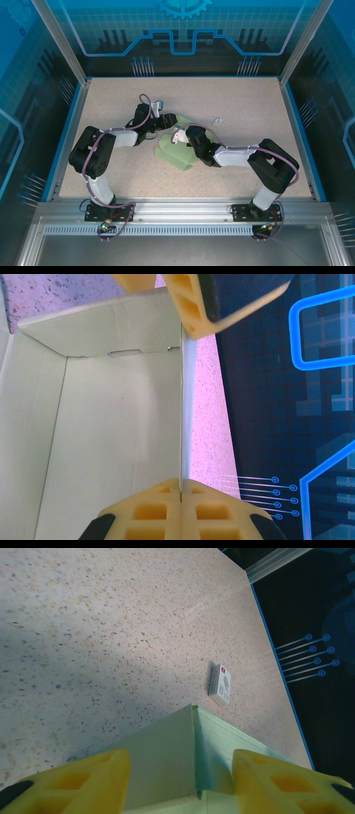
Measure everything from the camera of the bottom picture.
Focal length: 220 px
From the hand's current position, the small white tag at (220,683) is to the right.
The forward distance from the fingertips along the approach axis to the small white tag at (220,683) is 0.20 meters.
